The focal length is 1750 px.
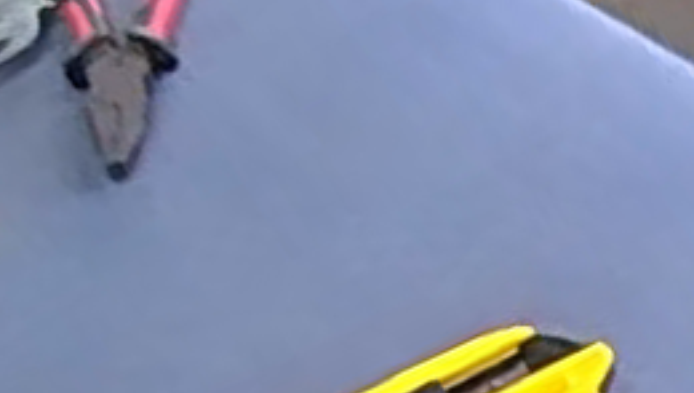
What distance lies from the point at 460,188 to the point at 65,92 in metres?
0.158

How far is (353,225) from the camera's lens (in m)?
0.602

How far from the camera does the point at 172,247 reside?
1.992 ft

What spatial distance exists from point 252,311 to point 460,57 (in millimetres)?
125

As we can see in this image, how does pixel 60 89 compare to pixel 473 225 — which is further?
pixel 60 89

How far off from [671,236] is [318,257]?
0.119m

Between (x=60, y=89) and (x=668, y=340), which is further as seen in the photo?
(x=60, y=89)

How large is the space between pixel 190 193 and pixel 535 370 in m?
0.159

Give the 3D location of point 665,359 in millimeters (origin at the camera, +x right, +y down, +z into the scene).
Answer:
(100, 51, 547)

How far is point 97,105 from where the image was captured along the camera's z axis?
0.647 metres

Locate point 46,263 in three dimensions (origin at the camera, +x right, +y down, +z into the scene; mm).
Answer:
(-103, 23, 610)

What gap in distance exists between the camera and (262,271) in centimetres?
59.6

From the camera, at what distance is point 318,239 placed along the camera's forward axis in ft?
1.973

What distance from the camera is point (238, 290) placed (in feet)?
1.946

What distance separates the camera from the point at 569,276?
57.3 centimetres

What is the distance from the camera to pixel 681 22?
5.625 feet

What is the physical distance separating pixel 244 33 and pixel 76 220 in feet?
0.317

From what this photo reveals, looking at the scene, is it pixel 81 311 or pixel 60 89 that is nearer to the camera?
pixel 81 311

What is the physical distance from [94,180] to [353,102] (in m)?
0.096

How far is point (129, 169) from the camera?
2.068 ft

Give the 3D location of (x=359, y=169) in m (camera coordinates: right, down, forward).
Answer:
(0.004, -0.009, 0.617)
